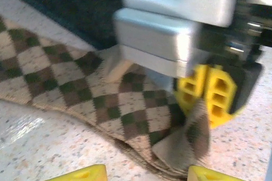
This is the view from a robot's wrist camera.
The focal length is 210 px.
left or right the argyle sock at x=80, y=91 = Left
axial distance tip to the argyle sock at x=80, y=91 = 9.5 cm
